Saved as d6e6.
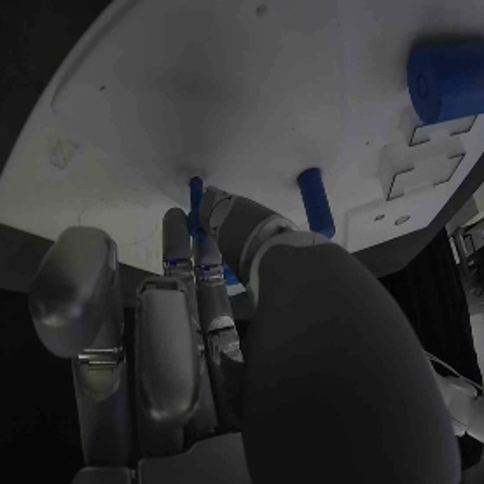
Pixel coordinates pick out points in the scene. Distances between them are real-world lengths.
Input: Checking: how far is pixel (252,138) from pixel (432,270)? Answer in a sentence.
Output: The distance separating pixel (252,138) and pixel (432,270) is roughly 1447 mm.
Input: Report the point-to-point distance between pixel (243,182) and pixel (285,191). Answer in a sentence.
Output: Measured in 3D, the distance from pixel (243,182) to pixel (285,191) is 33 mm.
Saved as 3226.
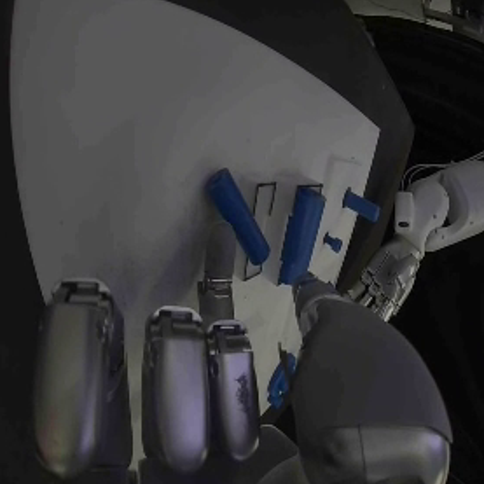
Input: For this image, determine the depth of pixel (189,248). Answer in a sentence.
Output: The distance from the camera to pixel (189,248) is 137 mm.
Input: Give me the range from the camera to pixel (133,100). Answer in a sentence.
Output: Looking through the camera, pixel (133,100) is about 90 mm away.
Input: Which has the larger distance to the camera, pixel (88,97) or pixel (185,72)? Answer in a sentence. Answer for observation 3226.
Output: In terms of distance to the camera, between pixel (88,97) and pixel (185,72) the larger belongs to pixel (185,72).
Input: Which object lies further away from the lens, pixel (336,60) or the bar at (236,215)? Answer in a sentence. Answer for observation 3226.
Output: Of pixel (336,60) and the bar at (236,215), the camera is farther from pixel (336,60).
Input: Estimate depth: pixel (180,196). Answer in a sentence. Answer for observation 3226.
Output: The depth at pixel (180,196) is 122 mm.
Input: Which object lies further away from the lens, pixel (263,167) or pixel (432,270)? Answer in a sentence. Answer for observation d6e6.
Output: Comparing pixel (263,167) with pixel (432,270), the object at greater depth is pixel (432,270).
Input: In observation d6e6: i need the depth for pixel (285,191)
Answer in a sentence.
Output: The depth of pixel (285,191) is 163 mm.
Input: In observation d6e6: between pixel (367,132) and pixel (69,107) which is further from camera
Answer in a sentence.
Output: Between pixel (367,132) and pixel (69,107), the one lying at greater depth is pixel (367,132).
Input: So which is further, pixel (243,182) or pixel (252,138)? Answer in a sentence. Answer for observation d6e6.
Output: Between pixel (243,182) and pixel (252,138), the one lying at greater depth is pixel (243,182).
